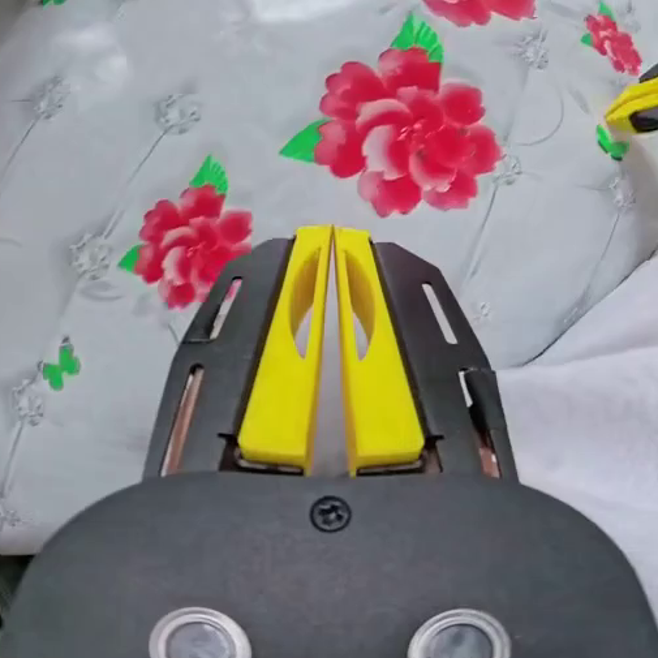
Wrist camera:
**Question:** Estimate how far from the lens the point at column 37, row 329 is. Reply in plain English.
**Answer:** In camera coordinates, the point at column 37, row 329 has a depth of 0.222 m.

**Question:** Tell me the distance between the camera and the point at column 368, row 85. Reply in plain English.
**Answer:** The range from the camera to the point at column 368, row 85 is 0.214 m.

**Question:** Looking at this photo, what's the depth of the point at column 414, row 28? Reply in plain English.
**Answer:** In camera coordinates, the point at column 414, row 28 has a depth of 0.209 m.

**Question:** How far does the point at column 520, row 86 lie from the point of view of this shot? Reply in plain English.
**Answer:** In camera coordinates, the point at column 520, row 86 has a depth of 0.219 m.

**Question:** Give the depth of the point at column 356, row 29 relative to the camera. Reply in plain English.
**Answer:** The range from the camera to the point at column 356, row 29 is 0.207 m.

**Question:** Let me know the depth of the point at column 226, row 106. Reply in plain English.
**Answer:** The point at column 226, row 106 sits 0.211 m from the camera.

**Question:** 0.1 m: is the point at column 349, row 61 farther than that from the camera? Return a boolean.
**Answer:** True

